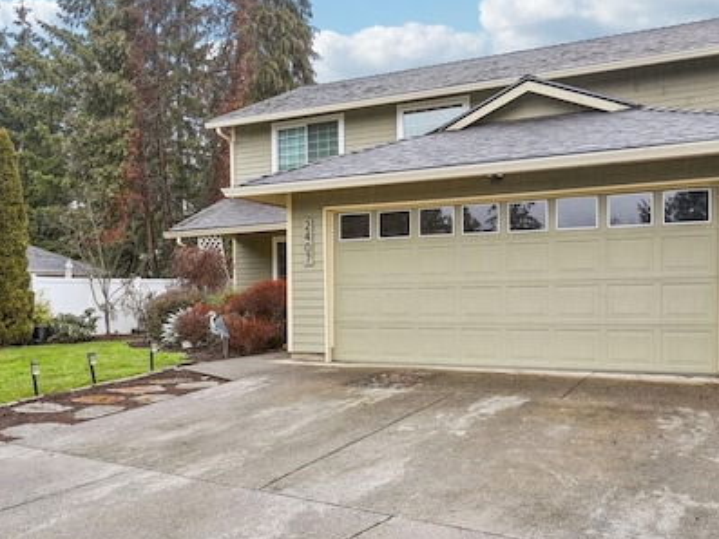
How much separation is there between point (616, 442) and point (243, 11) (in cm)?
2394

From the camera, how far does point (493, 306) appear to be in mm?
8362

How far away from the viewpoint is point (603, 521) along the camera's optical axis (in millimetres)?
3640

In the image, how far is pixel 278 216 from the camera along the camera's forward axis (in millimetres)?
14354

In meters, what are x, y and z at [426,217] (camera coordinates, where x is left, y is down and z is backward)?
(-0.88, -0.69, -8.78)

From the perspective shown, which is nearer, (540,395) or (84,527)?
(84,527)

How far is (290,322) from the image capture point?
9.76 metres

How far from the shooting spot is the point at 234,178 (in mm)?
15756

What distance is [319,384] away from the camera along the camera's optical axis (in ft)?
25.6

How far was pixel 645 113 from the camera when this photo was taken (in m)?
8.85

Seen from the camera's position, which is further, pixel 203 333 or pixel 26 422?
pixel 203 333

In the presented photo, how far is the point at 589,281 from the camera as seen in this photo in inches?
309

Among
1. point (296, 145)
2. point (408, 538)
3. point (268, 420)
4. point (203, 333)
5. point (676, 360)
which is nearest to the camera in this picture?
point (408, 538)

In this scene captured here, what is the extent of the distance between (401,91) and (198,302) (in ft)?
19.9

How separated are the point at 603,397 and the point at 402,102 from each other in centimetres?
862

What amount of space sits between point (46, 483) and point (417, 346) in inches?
208

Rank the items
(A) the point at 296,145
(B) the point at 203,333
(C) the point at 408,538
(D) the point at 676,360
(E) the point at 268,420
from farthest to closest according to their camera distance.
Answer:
(A) the point at 296,145
(B) the point at 203,333
(D) the point at 676,360
(E) the point at 268,420
(C) the point at 408,538

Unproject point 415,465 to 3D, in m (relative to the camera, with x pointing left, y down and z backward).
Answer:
(-0.39, 1.38, -4.70)

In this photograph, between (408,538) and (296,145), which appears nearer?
(408,538)

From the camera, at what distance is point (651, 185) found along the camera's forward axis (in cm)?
760

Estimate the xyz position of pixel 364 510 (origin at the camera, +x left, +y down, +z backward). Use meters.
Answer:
(-0.03, 1.40, -3.86)

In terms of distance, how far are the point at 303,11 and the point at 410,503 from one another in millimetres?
27148

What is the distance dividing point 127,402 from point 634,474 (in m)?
5.19
